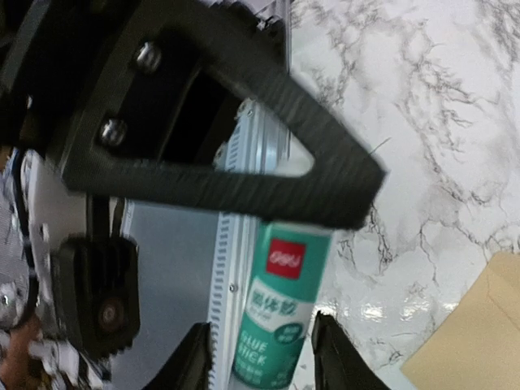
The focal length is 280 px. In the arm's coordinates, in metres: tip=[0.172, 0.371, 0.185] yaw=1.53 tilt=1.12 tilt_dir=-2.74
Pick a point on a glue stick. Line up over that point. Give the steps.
Glue stick: at (276, 317)
Spot straight below the gripper: (387, 322)
Offset right in the image ≈ 0.026 m, after correcting for the viewing angle (in raw pixels, the point is left of the landing spot)
Offset up in the image ≈ 0.005 m
Image right, in the arm's axes = (cos(yaw), sin(yaw)) = (cos(1.53), sin(1.53)) = (0.041, 0.999)
Image up, in the arm's axes = (-sin(yaw), cos(yaw)) = (-0.999, 0.041)
Move = offset right × image right + offset up × image up = 0.026 × (0.041, 0.999) + 0.005 × (-0.999, 0.041) = (-0.004, 0.026) m
Target = tip + move = (0.172, 0.371) + (-0.004, 0.026) = (0.168, 0.397) m
Distance to move = √((-0.004)² + 0.026²) = 0.026 m
Lined up to begin with (within 0.02 m)? 0.026 ≥ 0.02, so no
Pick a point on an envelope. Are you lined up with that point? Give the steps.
Envelope: at (478, 333)
Spot straight below the gripper: (387, 322)
Offset right in the image ≈ 0.079 m
Offset up in the image ≈ -0.026 m
Image right, in the arm's axes = (cos(yaw), sin(yaw)) = (cos(1.53), sin(1.53)) = (0.041, 0.999)
Image up, in the arm's axes = (-sin(yaw), cos(yaw)) = (-0.999, 0.041)
Move = offset right × image right + offset up × image up = 0.079 × (0.041, 0.999) + (-0.026) × (-0.999, 0.041) = (0.029, 0.078) m
Target = tip + move = (0.172, 0.371) + (0.029, 0.078) = (0.201, 0.449) m
Distance to move = √(0.029² + 0.078²) = 0.083 m
Lined up (within 0.02 m)? 0.083 ≥ 0.02, so no
